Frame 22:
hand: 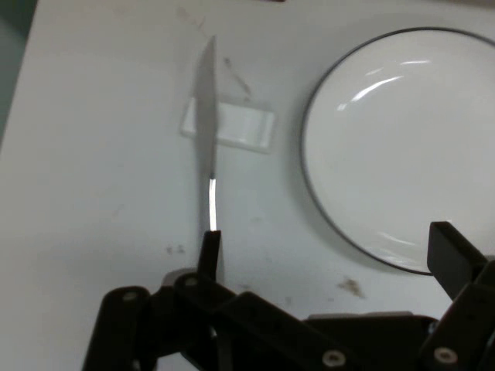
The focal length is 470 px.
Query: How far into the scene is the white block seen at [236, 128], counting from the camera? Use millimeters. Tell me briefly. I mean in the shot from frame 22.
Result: Depth: 374 millimetres.
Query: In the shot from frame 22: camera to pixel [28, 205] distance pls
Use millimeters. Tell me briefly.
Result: Estimated at 401 millimetres.
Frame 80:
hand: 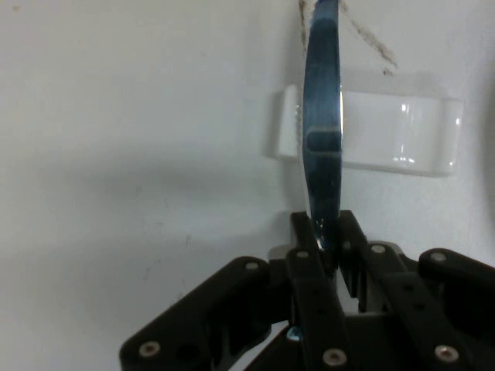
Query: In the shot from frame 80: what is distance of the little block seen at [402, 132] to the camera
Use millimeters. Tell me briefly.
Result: About 193 millimetres.
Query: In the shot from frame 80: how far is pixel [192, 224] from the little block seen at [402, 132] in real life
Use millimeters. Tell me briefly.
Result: approx 101 millimetres
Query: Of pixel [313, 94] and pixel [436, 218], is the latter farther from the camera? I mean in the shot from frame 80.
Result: yes
